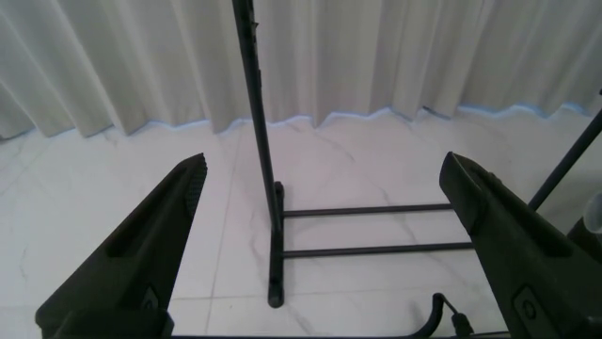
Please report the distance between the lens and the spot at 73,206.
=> Around 100.2 centimeters.
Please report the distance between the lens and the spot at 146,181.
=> Around 108.3 centimeters.
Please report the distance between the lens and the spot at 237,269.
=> Around 83.0 centimeters.
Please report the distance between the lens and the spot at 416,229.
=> Around 91.3 centimeters.
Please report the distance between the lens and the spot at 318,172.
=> Around 110.0 centimeters.
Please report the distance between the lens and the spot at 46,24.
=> Around 102.4 centimeters.
